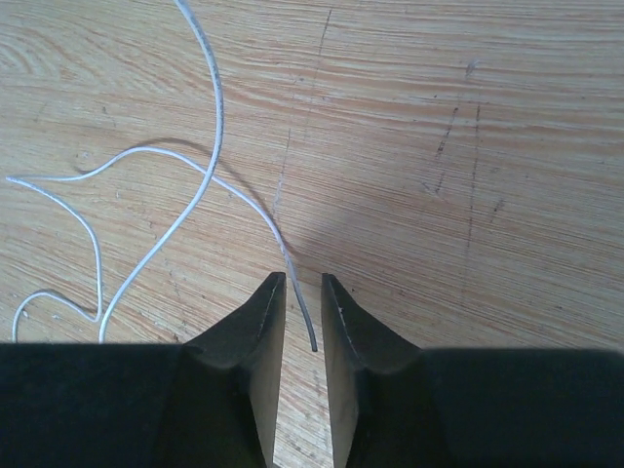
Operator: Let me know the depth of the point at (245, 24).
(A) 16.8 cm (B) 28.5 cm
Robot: (A) 16.8 cm
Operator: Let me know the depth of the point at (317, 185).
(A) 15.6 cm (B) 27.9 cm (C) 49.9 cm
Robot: (A) 15.6 cm
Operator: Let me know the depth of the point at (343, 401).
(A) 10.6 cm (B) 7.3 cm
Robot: (B) 7.3 cm
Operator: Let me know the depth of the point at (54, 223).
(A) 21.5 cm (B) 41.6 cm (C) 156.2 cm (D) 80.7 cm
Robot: (A) 21.5 cm
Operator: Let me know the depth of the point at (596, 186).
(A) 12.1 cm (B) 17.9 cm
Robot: (A) 12.1 cm
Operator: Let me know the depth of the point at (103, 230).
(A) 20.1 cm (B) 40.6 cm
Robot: (A) 20.1 cm
